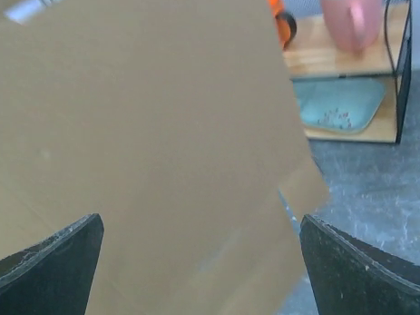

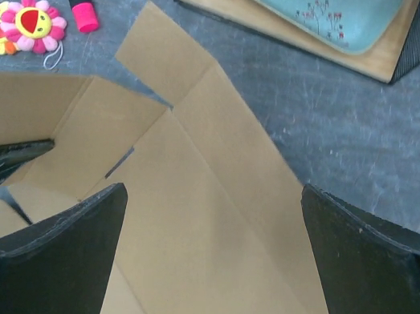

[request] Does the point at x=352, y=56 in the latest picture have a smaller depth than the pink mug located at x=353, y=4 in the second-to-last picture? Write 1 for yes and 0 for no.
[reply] 1
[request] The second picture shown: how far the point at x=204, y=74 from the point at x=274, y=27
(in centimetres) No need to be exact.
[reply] 21
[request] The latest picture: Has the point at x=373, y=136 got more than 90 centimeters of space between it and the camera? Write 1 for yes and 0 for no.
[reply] 0
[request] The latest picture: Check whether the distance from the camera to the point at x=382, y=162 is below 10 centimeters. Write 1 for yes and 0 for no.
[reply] 0
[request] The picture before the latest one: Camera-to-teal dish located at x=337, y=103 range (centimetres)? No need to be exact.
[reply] 69
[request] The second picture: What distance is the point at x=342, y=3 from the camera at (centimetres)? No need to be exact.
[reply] 38
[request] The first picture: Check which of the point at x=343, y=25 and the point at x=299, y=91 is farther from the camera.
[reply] point at x=299, y=91
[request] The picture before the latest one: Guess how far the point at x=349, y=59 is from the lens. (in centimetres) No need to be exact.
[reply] 54
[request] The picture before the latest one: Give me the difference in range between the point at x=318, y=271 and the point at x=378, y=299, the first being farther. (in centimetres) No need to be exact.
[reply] 4
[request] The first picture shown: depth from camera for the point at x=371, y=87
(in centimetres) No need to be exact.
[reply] 66
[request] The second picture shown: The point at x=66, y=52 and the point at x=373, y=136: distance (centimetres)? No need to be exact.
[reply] 40
